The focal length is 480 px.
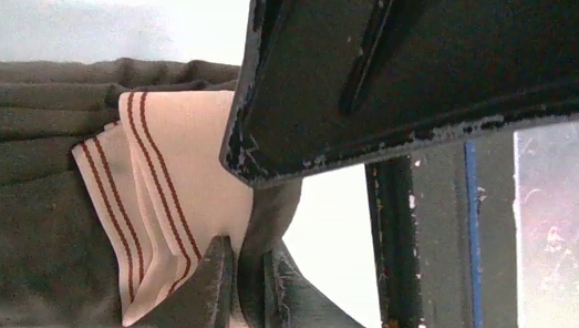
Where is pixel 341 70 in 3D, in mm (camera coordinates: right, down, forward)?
(9, -17, 91)

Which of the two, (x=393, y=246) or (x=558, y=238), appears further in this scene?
(x=558, y=238)

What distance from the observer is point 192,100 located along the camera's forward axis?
0.414 feet

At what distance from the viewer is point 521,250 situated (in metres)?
0.35

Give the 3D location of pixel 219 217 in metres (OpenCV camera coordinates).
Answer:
(-0.020, 0.015, 0.133)

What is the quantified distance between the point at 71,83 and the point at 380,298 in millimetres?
188

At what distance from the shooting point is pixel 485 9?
7.3 cm

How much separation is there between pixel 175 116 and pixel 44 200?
0.144 feet

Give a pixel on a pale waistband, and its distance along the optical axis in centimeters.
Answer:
(173,167), 13.2 centimeters

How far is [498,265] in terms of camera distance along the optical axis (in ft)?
1.08

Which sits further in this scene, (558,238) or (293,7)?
(558,238)

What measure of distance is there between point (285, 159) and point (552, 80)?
0.05 m

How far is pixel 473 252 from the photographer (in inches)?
12.02

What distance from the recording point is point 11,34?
125mm

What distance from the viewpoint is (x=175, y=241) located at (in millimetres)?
136

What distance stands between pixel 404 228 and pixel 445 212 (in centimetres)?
3.7

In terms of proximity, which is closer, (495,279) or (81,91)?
(81,91)

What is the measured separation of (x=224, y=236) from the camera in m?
0.13
